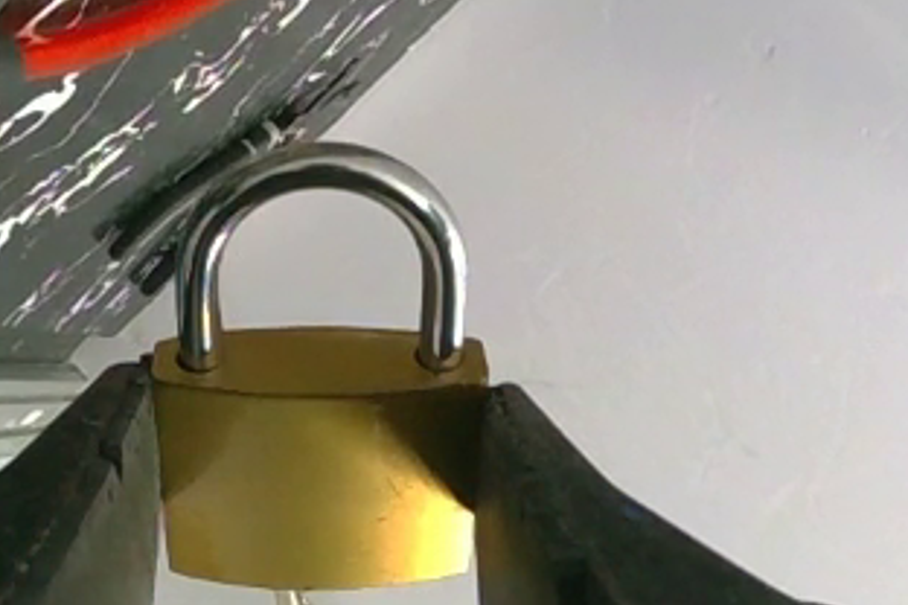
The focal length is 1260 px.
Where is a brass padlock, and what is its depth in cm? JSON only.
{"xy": [318, 426], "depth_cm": 13.7}
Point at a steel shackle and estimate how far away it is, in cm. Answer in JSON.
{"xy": [327, 164], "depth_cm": 13.2}
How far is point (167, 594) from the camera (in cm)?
78.1
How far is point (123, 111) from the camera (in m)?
0.484
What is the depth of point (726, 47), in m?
0.767
